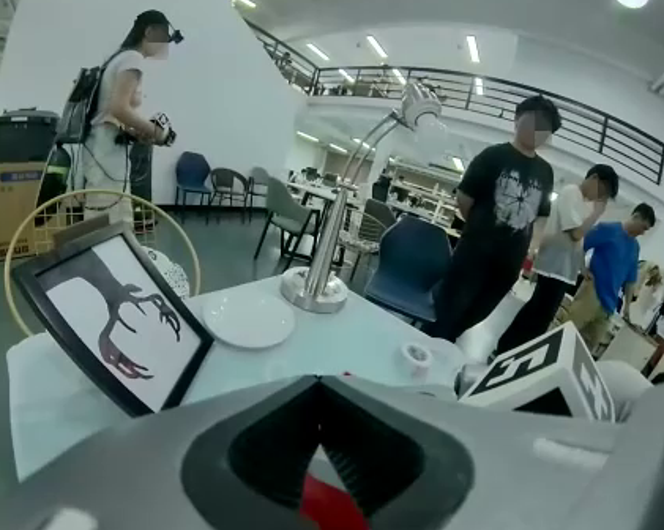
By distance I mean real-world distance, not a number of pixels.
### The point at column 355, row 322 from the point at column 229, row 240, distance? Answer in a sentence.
A string stretched from the point at column 355, row 322 to the point at column 229, row 240 would measure 220.8 centimetres.

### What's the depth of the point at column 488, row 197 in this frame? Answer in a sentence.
The range from the camera to the point at column 488, row 197 is 105.4 centimetres.

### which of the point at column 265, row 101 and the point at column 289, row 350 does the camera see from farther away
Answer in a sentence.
Of the pair the point at column 265, row 101 and the point at column 289, row 350, the one farther out is the point at column 265, row 101.

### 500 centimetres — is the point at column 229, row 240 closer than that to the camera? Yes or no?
yes

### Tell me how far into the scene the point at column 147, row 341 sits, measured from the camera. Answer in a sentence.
The point at column 147, row 341 is at a depth of 20.9 centimetres.

